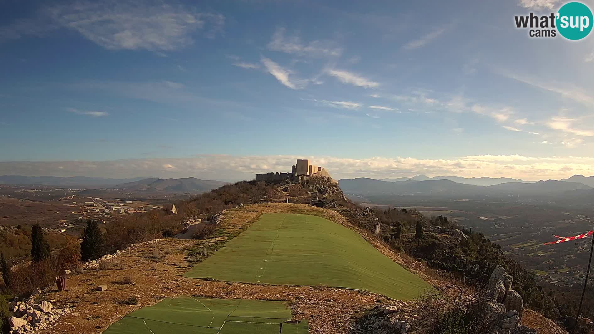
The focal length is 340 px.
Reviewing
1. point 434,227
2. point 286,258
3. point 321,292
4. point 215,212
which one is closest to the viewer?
point 321,292

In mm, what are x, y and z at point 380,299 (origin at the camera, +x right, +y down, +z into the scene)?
(3138, 4958, 12743)

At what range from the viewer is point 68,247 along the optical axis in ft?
95.3

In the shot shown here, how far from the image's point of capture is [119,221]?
36.0 m

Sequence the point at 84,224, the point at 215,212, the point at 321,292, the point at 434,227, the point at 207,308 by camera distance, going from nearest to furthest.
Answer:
the point at 207,308, the point at 321,292, the point at 215,212, the point at 434,227, the point at 84,224

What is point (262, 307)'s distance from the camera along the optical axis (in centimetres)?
1089

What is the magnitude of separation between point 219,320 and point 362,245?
1798cm

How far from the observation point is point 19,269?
19855 millimetres

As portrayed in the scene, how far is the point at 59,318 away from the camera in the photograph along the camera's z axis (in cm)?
901

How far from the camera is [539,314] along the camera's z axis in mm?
19999

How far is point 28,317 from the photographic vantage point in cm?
861

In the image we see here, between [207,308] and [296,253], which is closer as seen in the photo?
[207,308]

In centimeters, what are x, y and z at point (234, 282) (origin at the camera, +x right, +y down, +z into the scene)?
(-250, 462, 1356)

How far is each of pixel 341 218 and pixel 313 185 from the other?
2757 centimetres

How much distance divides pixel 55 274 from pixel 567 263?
6931cm

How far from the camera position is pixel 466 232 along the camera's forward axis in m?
53.2

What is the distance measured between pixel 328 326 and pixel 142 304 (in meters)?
5.75

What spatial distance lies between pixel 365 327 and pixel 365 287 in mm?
4683

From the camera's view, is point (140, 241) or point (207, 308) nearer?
point (207, 308)

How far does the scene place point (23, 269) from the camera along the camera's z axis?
60.1 feet

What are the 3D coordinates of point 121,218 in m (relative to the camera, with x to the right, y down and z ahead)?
(-23.45, 6.92, 45.48)

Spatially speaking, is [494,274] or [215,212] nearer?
[494,274]

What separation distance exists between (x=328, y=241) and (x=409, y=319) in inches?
533
